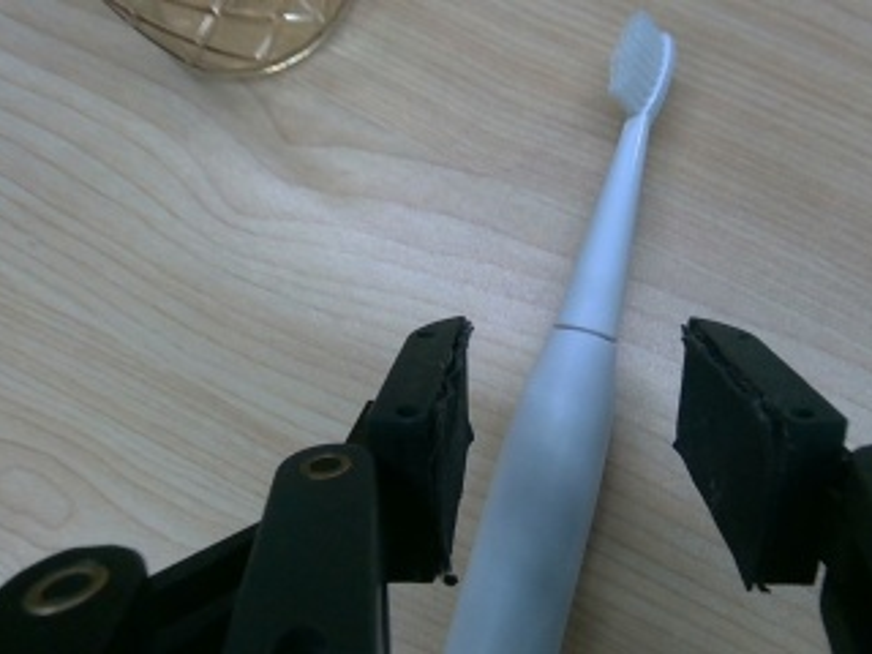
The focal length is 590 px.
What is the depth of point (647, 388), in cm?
14.9
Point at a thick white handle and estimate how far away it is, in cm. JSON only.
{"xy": [519, 581], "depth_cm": 12.5}
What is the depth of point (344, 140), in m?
0.167
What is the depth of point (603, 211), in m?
0.149
